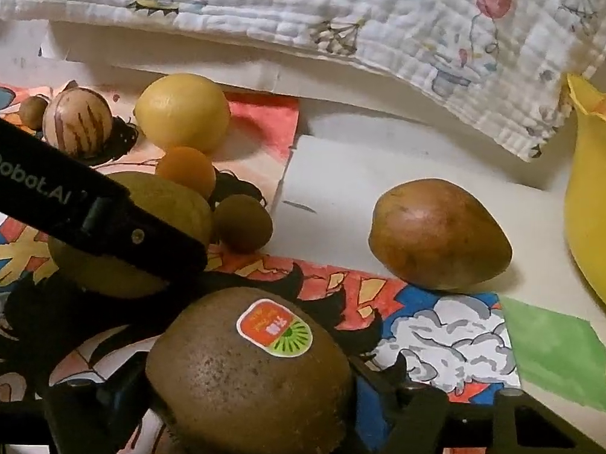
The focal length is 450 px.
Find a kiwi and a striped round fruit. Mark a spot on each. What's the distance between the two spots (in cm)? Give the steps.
Kiwi: at (253, 381), depth ≈ 10.7 cm
Striped round fruit: at (78, 120), depth ≈ 27.2 cm
Difference in the image plane ≈ 16.4 cm
Depth difference = 27.2 - 10.7 = 16.5 cm
Distance = sqrt(difference in the image plane^2 + depth difference^2) = sqrt(16.4^2 + 16.5^2) = 23.3 cm
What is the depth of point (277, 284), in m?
0.206
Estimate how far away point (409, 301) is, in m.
0.204
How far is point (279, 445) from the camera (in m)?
0.106
